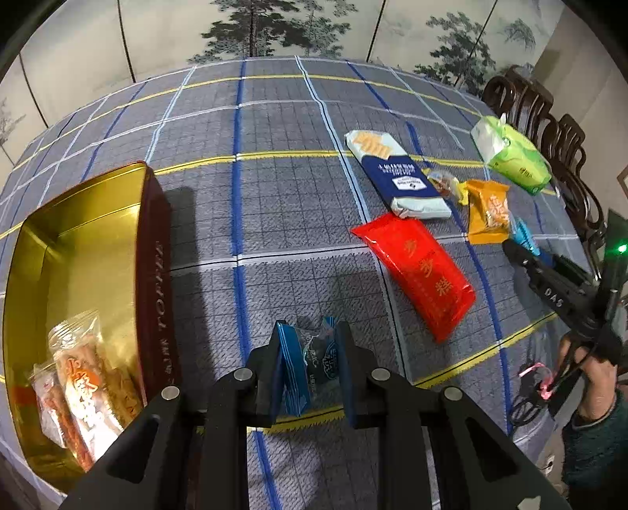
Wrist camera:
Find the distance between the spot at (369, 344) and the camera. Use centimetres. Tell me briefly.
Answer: The spot at (369, 344) sits 15 centimetres from the camera.
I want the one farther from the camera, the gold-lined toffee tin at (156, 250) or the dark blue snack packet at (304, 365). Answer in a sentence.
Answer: Comparing the gold-lined toffee tin at (156, 250) with the dark blue snack packet at (304, 365), the object at greater depth is the gold-lined toffee tin.
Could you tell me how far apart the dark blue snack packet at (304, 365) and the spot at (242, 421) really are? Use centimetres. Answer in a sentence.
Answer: distance from the dark blue snack packet at (304, 365) to the spot at (242, 421) is roughly 4 centimetres
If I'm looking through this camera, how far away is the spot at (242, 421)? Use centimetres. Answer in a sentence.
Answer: The estimated depth of the spot at (242, 421) from the camera is 6 centimetres.
